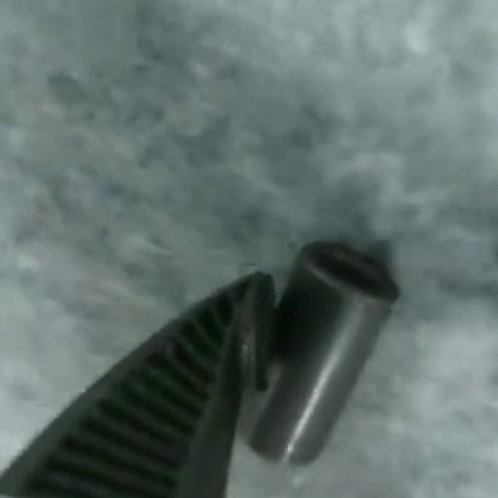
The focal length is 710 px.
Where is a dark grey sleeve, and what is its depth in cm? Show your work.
Position in the image: (323, 347)
Edge pixels: (278, 461), (356, 251)
Apparent size = sqrt((356 - 278)^2 + (461 - 251)^2) = 224 px
Physical size ≈ 3.7 cm
Distance = focal length * physical size / apparent size = 710 * 3.7 / 224 = 11.7 cm
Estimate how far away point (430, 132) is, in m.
0.12
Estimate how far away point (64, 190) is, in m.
0.13
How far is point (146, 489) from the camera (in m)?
0.08
